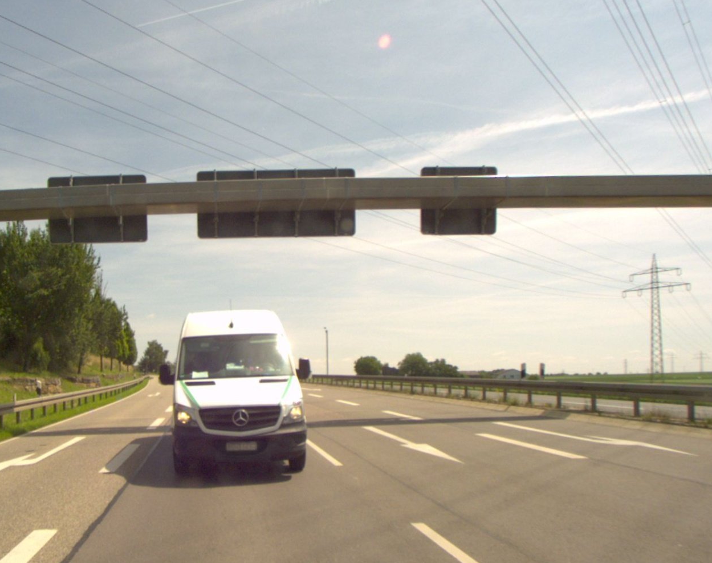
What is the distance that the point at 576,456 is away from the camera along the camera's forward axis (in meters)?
9.76

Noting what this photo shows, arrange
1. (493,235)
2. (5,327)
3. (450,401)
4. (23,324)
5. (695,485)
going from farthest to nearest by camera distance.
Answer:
(5,327) > (23,324) > (450,401) > (493,235) > (695,485)

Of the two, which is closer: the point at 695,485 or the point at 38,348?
the point at 695,485

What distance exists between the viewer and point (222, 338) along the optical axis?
8.21 metres

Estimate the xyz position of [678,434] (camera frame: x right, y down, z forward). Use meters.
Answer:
(5.89, 3.04, 11.64)

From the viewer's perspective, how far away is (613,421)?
44.9ft

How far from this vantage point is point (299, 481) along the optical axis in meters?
7.28

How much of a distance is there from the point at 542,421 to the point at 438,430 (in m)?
3.43

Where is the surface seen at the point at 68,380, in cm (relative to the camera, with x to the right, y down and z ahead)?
(-1832, 597, 2963)

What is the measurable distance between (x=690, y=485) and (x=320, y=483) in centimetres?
458

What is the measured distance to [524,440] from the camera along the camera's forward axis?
1168cm

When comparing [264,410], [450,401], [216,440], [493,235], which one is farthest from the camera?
[450,401]

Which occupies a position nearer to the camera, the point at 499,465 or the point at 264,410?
the point at 264,410

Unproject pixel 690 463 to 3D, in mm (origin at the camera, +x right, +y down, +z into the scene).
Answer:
(4860, 2854, 9213)

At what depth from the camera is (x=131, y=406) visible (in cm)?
2181

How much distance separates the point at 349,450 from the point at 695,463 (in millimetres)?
5163

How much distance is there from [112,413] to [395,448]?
12989 mm

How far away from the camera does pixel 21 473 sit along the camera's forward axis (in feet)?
23.7

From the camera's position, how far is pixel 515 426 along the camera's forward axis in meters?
13.9

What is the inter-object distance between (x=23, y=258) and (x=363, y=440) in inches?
807

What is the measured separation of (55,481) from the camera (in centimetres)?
678

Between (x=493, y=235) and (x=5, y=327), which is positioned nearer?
(x=493, y=235)

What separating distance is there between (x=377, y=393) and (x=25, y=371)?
61.7 feet
